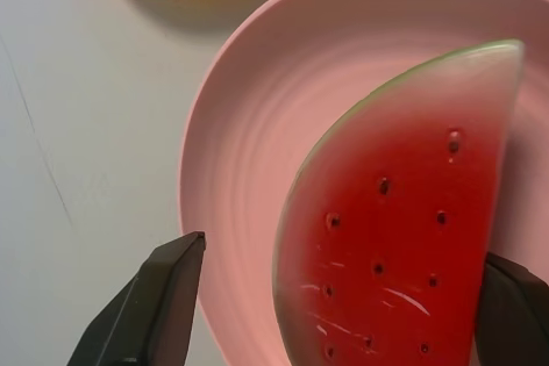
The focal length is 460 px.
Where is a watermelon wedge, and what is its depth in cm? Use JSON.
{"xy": [386, 217], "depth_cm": 12.2}
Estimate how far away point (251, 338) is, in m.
0.222
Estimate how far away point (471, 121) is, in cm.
10.7
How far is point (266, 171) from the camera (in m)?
0.191
